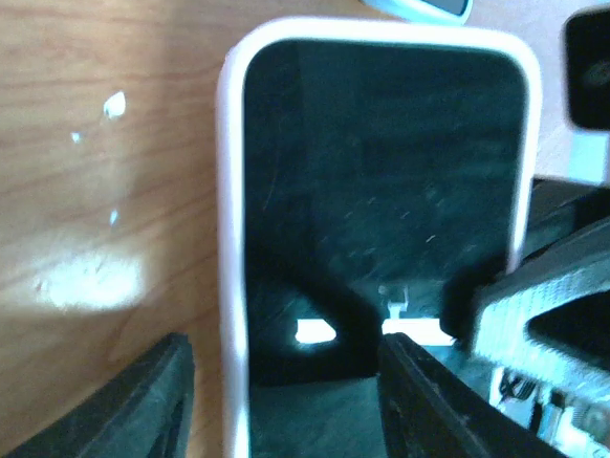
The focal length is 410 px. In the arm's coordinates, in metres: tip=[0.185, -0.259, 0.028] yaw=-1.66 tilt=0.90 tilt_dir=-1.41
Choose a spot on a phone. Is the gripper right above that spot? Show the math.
Phone: at (375, 140)
Going straight down, the gripper lands at: (286, 357)
Offset right in the picture ≈ 0.016 m
Offset up in the picture ≈ 0.050 m
Picture right, in the arm's axes = (cos(yaw), sin(yaw)) = (cos(-1.66), sin(-1.66)) = (-0.089, -0.996)
Picture up, in the arm's axes = (-sin(yaw), cos(yaw)) = (0.996, -0.089)
Move = offset right × picture right + offset up × picture up = 0.016 × (-0.089, -0.996) + 0.050 × (0.996, -0.089) = (0.048, -0.020) m
New position = tip + move = (0.185, -0.259) + (0.048, -0.020) = (0.233, -0.279) m
Distance to move = √(0.048² + (-0.020)²) = 0.052 m
Lined up (within 0.02 m)? 0.052 ≥ 0.02, so no
